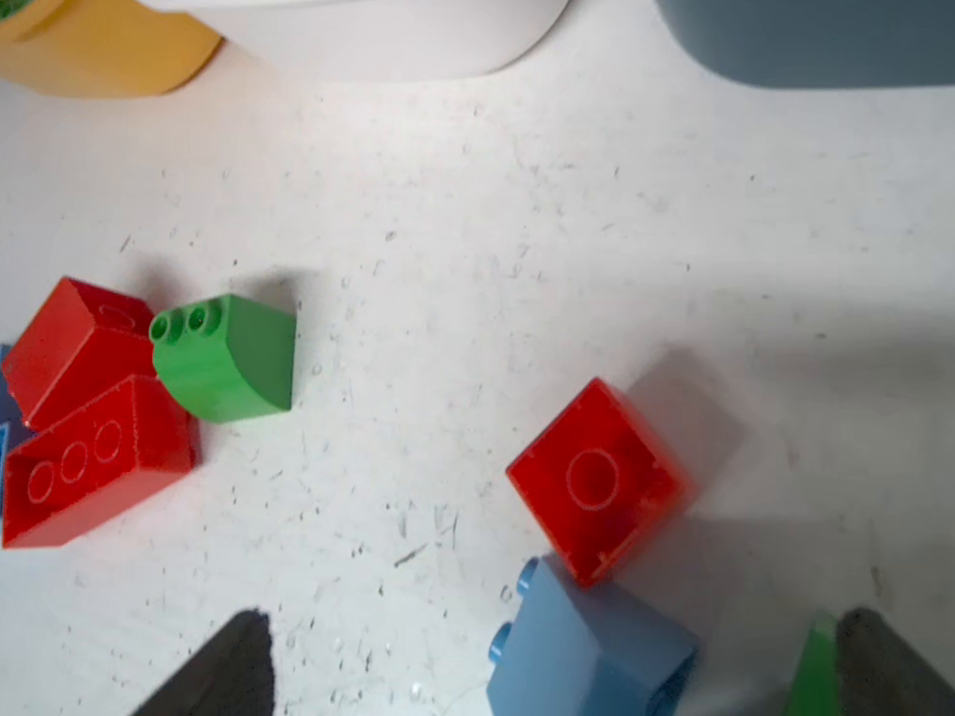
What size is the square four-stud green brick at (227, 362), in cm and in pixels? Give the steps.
Actual size ≈ 4.0 cm
Edges: (218, 297), (235, 419)
Size in the image = √((235 - 218)² + (419 - 297)²) = 123 px
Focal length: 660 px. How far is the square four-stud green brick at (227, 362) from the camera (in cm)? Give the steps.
Depth = focal length · actual size / size in the image = 660 · 4.0 / 123 = 21.5 cm
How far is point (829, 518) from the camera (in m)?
0.150
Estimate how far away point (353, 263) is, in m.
0.227
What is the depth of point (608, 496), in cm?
14.9
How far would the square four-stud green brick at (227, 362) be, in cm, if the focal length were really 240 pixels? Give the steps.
Depth = focal length · actual size / size in the image = 240 · 4.0 / 123 = 7.8 cm
